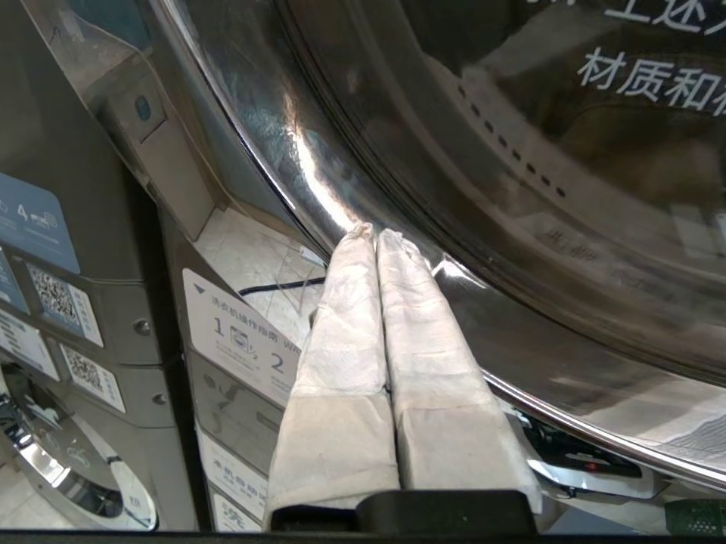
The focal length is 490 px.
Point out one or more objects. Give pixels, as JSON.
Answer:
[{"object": "round chrome-rimmed glass dryer door", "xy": [526, 227]}]

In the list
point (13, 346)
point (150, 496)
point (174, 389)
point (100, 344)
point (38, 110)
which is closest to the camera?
point (38, 110)

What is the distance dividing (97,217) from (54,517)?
4.369 ft

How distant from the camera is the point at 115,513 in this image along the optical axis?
3.113ft

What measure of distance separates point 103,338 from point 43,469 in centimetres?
73.2

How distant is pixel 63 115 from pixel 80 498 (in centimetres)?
95.8

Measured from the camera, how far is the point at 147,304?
1.618 ft

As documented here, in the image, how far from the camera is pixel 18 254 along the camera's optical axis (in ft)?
1.562

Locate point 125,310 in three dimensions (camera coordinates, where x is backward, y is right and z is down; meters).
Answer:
(-0.490, -0.244, 0.039)

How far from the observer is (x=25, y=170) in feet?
1.270

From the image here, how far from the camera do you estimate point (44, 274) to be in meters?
0.480

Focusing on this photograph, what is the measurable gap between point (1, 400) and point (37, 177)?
73.7 centimetres

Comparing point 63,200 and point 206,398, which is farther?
point 206,398

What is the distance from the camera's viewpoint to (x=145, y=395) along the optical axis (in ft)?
1.921

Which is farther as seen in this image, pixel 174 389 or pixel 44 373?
pixel 44 373

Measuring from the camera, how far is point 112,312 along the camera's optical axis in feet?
1.605

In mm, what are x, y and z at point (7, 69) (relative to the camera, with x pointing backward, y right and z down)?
(-330, -250, -143)

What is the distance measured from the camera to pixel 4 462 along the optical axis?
1383 millimetres
